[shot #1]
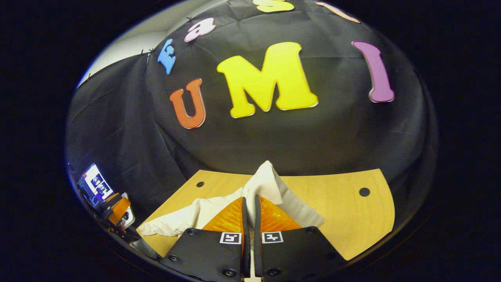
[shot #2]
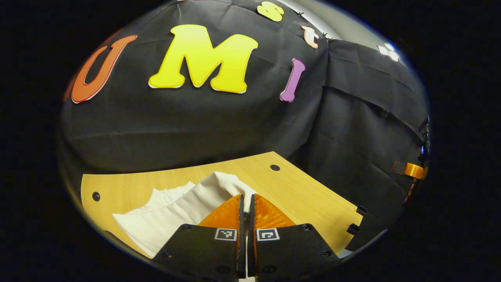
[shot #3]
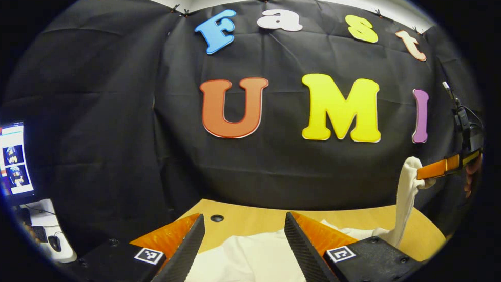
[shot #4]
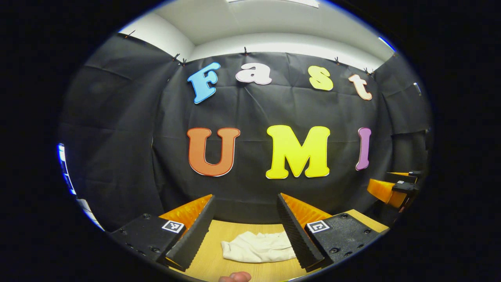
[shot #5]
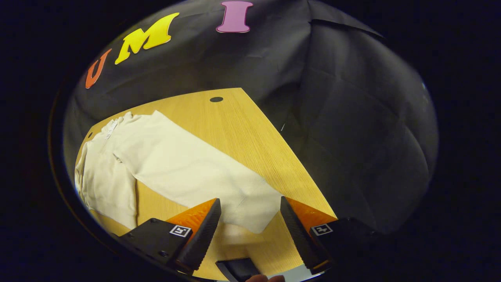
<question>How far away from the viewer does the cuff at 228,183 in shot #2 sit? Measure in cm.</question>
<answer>It's 15.0 centimeters away.</answer>
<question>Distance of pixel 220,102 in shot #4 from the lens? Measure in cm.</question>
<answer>60.2 centimeters, roughly.</answer>
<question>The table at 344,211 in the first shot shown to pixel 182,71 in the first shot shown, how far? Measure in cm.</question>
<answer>Around 108.9 centimeters, point to point.</answer>
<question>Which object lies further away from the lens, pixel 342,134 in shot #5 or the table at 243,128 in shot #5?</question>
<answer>Looks like pixel 342,134 in shot #5.</answer>
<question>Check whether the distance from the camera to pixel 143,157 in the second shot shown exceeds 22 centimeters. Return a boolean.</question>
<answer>true</answer>
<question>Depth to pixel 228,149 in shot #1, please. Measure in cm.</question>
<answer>That's 67.2 centimeters.</answer>
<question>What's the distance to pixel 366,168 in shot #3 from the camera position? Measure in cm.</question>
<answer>The depth is 56.2 centimeters.</answer>
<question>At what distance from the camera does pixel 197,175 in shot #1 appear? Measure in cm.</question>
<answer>79.6 centimeters from the camera.</answer>
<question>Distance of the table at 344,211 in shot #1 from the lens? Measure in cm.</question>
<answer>Roughly 29.1 centimeters from the viewpoint.</answer>
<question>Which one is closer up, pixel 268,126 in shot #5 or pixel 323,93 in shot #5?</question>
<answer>Pixel 268,126 in shot #5 is nearer.</answer>
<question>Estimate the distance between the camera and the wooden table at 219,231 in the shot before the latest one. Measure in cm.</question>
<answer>Roughly 52.6 centimeters.</answer>
